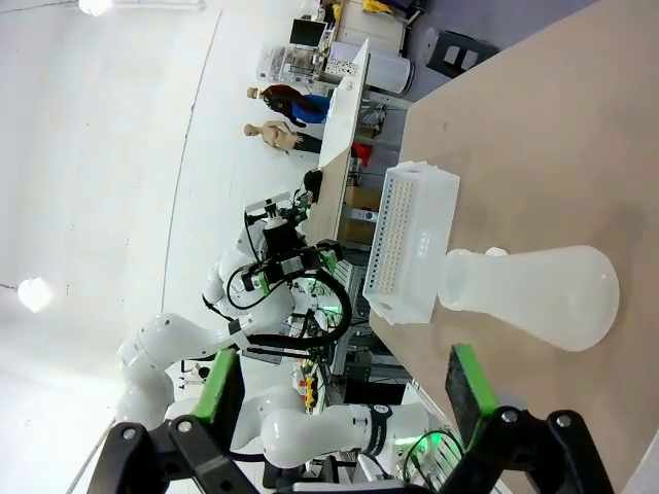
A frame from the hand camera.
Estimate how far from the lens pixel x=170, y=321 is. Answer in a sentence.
Pixel x=170, y=321 lies at roughly 70.6 centimeters from the camera.
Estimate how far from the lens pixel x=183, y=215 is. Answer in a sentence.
Pixel x=183, y=215 lies at roughly 403.3 centimeters from the camera.
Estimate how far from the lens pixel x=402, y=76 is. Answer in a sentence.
Pixel x=402, y=76 lies at roughly 309.2 centimeters from the camera.
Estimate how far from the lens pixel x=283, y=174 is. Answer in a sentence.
Pixel x=283, y=174 lies at roughly 419.0 centimeters from the camera.
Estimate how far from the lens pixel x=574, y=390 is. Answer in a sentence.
Pixel x=574, y=390 lies at roughly 30.3 centimeters from the camera.
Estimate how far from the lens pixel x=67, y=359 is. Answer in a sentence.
Pixel x=67, y=359 lies at roughly 374.2 centimeters from the camera.
